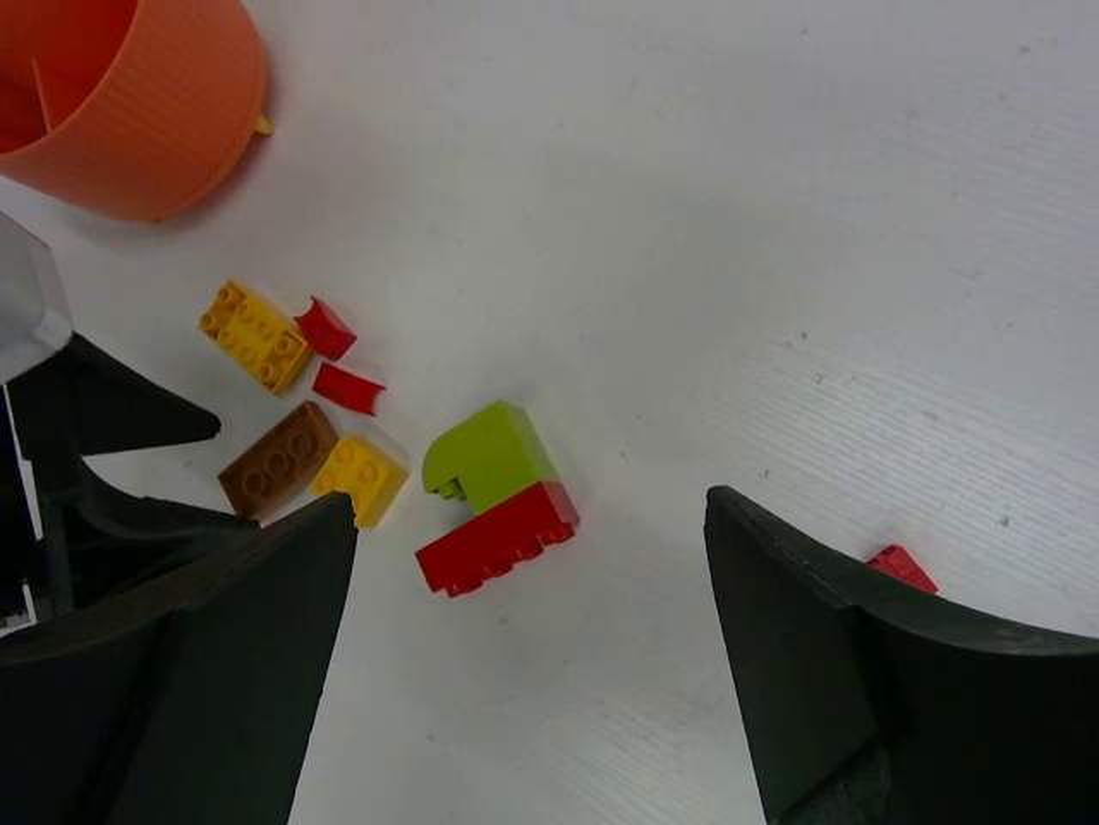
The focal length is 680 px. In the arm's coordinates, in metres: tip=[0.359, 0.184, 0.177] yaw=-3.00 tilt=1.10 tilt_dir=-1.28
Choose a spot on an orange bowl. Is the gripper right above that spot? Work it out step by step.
Orange bowl: pixel (131, 98)
Going straight down, the gripper lands at: (641, 531)
Error right in the image ~ -0.217 m
Error up in the image ~ 0.200 m
Image right, in the arm's axes = (cos(yaw), sin(yaw)) = (cos(-3.00), sin(-3.00)) = (-0.990, -0.141)
Image up, in the arm's axes = (-sin(yaw), cos(yaw)) = (0.141, -0.990)
Move = error right * image right + error up * image up = -0.217 * (-0.990, -0.141) + 0.200 * (0.141, -0.990) = (0.243, -0.167) m
New position = tip + move = (0.359, 0.184) + (0.243, -0.167) = (0.602, 0.017) m
Length of the move = sqrt(0.243**2 + (-0.167)**2) = 0.295 m
Lined up (within 0.02 m)? 0.295 >= 0.02, so no
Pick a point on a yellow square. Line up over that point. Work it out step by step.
Yellow square: pixel (361, 471)
Going straight down, the gripper lands at: (641, 531)
Error right in the image ~ -0.124 m
Error up in the image ~ 0.029 m
Image right, in the arm's axes = (cos(yaw), sin(yaw)) = (cos(-3.00), sin(-3.00)) = (-0.990, -0.141)
Image up, in the arm's axes = (-sin(yaw), cos(yaw)) = (0.141, -0.990)
Move = error right * image right + error up * image up = -0.124 * (-0.990, -0.141) + 0.029 * (0.141, -0.990) = (0.127, -0.011) m
New position = tip + move = (0.359, 0.184) + (0.127, -0.011) = (0.486, 0.173) m
Length of the move = sqrt(0.127**2 + (-0.011)**2) = 0.127 m
Already lined up (within 0.02 m)? 0.127 >= 0.02, so no
